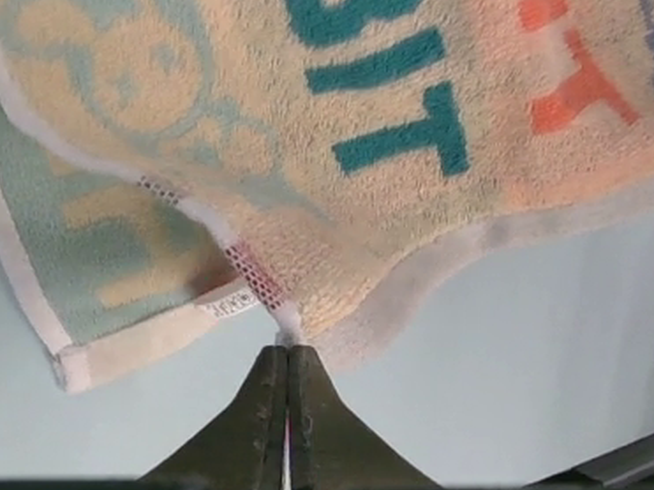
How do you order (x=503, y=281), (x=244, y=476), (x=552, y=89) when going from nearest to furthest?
1. (x=244, y=476)
2. (x=552, y=89)
3. (x=503, y=281)

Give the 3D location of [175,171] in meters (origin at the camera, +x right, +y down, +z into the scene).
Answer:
(-0.042, -0.020, 0.188)

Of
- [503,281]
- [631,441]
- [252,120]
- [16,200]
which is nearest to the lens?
[16,200]

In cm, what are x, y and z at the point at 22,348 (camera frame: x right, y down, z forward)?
(-8.2, 2.7, 18.0)

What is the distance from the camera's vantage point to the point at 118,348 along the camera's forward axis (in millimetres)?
198

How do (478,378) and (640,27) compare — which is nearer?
(640,27)

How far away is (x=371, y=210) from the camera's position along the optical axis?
215mm

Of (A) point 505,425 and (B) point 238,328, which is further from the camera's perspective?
(A) point 505,425

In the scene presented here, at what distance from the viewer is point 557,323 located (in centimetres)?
34.4

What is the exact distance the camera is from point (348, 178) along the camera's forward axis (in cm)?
21.3

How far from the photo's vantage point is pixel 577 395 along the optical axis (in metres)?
0.38

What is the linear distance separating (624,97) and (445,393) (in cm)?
13.8

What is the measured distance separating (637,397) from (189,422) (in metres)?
0.31

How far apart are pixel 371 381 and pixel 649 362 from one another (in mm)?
232

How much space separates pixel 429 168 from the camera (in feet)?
0.74

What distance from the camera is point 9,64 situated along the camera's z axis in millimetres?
166

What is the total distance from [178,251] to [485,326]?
15.8cm

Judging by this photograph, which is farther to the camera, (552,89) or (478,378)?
(478,378)

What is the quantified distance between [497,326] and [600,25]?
0.13 m

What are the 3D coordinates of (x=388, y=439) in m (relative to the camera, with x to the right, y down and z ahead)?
(0.025, 0.081, 0.286)

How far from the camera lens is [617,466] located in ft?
1.42

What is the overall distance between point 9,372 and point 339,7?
0.14m

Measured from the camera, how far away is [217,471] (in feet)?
0.26
